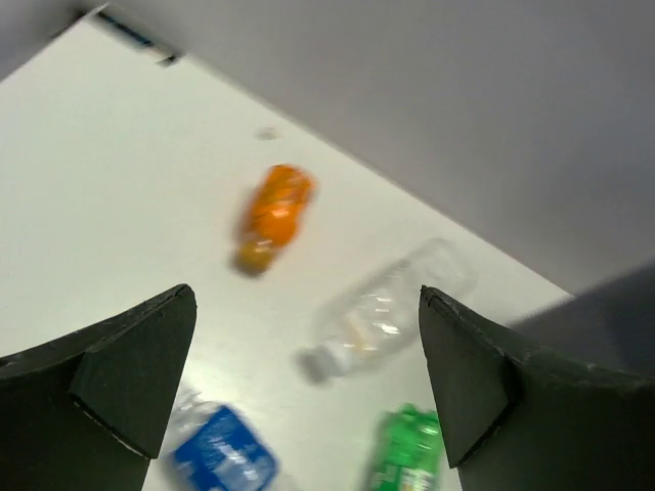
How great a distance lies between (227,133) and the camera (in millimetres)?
532

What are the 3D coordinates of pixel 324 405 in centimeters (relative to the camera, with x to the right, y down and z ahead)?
(0.6, 16.8, 43.0)

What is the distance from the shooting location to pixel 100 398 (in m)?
0.088

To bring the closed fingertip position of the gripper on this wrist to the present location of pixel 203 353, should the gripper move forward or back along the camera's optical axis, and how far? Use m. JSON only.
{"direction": "forward", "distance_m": 0.245}

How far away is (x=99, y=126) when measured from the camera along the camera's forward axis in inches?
17.68

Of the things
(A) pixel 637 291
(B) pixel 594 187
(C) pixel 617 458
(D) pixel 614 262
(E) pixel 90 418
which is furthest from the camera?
(D) pixel 614 262

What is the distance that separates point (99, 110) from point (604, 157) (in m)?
0.636

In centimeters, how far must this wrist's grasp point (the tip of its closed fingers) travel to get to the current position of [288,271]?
33.5

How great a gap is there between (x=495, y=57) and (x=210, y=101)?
0.363 m

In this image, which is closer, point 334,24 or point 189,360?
point 189,360

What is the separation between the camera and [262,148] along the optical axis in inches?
21.64

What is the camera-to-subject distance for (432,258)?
502 millimetres

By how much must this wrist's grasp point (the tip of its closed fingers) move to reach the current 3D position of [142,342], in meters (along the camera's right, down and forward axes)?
(-0.042, 0.008, -0.043)

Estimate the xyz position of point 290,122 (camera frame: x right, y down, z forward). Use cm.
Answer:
(-4.4, -19.0, 59.9)

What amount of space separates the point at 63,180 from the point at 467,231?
588 mm

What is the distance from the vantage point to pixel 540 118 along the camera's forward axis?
509 millimetres

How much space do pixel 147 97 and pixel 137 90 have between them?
0.015m

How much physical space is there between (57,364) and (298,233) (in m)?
0.442

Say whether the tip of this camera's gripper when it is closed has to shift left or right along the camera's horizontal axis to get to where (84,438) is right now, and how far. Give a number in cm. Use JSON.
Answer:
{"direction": "left", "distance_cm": 4.3}

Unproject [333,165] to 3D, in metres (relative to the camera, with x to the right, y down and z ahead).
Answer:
(0.020, -0.126, 0.602)

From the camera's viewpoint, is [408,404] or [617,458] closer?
[617,458]

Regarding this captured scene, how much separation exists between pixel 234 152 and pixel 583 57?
16.62 inches

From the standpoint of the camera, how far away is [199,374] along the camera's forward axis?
0.384 m

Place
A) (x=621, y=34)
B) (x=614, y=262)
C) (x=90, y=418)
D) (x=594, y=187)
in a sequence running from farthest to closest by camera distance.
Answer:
1. (x=614, y=262)
2. (x=594, y=187)
3. (x=621, y=34)
4. (x=90, y=418)

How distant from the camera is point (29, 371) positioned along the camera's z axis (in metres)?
0.069

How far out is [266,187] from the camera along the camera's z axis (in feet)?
1.472
